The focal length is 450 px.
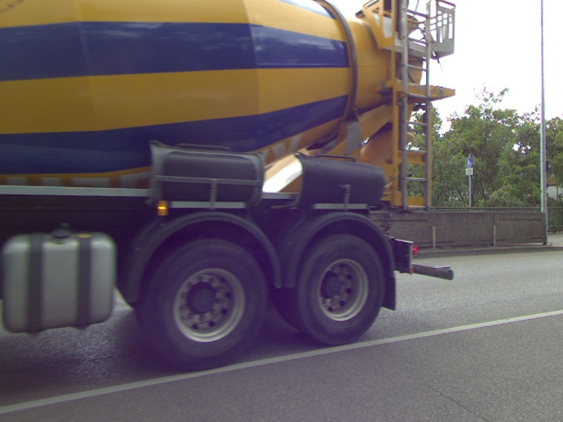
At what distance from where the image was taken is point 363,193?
15.2 feet

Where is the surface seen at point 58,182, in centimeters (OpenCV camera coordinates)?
(-168, -21, 356)

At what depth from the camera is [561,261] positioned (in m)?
9.28

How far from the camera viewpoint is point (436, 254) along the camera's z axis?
5.34 metres

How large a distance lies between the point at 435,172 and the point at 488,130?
22082 millimetres

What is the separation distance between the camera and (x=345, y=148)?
561cm

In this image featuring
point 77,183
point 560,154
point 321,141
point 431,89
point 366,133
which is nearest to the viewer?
point 77,183

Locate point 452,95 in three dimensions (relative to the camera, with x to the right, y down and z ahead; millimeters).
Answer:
(2063, -1337, 5157)

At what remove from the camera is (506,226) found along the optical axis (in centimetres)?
1221

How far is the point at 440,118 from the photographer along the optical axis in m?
5.04

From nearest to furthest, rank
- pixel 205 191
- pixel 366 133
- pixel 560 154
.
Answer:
pixel 205 191 → pixel 366 133 → pixel 560 154

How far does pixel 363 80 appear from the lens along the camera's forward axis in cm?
479

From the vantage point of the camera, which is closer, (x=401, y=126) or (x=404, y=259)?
(x=404, y=259)

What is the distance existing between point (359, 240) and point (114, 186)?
7.84ft

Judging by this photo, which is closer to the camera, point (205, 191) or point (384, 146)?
point (205, 191)

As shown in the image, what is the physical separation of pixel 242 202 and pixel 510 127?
26.7m

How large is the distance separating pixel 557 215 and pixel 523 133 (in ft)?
15.4

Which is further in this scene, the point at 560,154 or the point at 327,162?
the point at 560,154

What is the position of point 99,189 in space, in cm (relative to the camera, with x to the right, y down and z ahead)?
(-141, -17, 365)

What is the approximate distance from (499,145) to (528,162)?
3036mm

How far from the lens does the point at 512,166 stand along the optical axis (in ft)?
74.1

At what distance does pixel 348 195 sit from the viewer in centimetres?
467

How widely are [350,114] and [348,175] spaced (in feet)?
2.18
